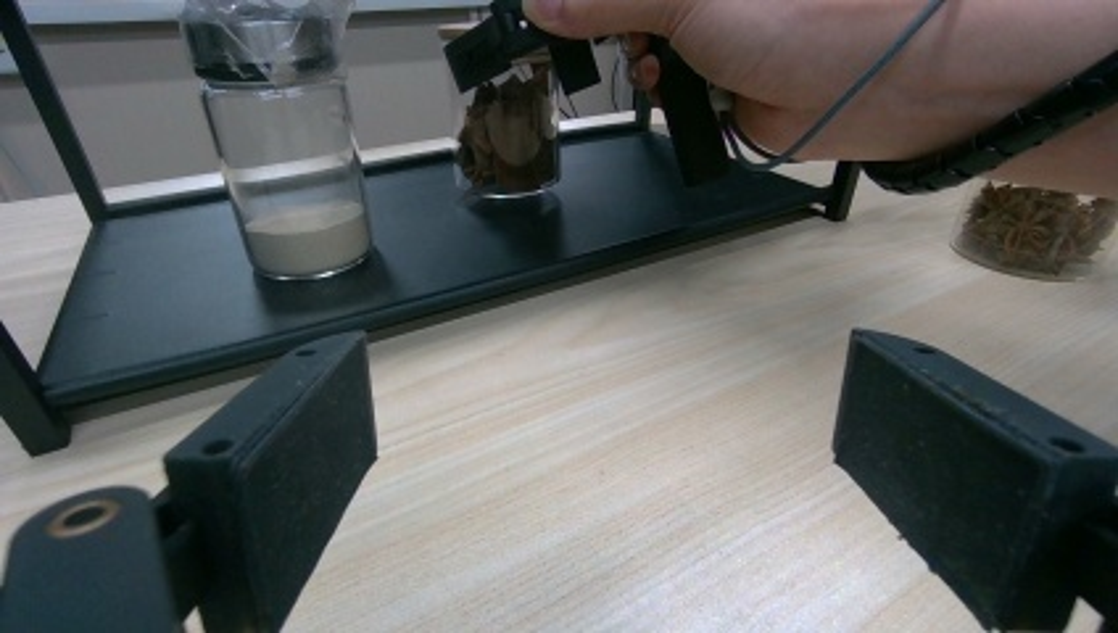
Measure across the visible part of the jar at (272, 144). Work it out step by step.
Physical size ≈ 5.5 cm
Edges: (219, 158), (352, 124)
Size in the image = √((352 - 219)² + (158 - 124)²) = 137 px
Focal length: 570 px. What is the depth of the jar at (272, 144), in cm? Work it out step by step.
Distance = focal length · physical size / size in the image = 570 · 5.5 / 137 = 22.9 cm
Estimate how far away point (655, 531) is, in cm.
15.6
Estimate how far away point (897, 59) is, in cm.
18.0
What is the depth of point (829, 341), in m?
0.234
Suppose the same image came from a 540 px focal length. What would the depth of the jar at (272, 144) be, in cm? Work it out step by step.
Distance = focal length · physical size / size in the image = 540 · 5.5 / 137 = 21.7 cm
